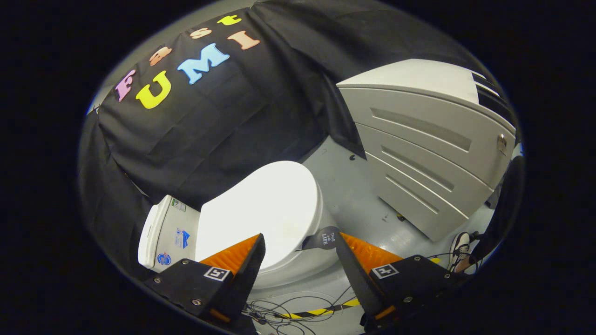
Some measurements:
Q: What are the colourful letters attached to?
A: The black fabric
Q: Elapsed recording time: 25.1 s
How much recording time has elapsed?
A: The elapsed recording time is 25.1 seconds.
Q: How far are the spot at (343, 70) and the spot at (202, 132) from each other, in inches? Format: JSON
A: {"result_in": 40.6}
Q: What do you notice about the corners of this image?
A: They're black, outside the fisheye view
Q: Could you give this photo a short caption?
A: Gripper facing a white toilet
Q: depth check: the grey drawer cabinet at (418, 153) beyond the spot at (354, 98)? Format: JSON
A: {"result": false}
